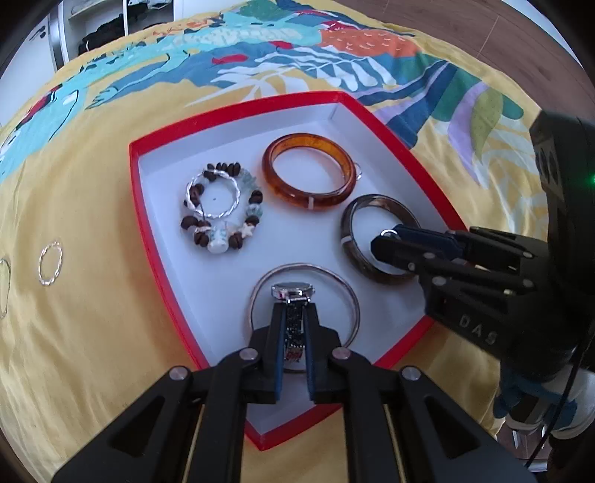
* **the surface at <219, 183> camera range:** 15.8 cm
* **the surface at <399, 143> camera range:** 17.2 cm
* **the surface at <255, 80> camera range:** 20.6 cm
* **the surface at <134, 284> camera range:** 12.0 cm
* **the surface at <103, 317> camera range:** 10.6 cm
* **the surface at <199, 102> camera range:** 19.0 cm
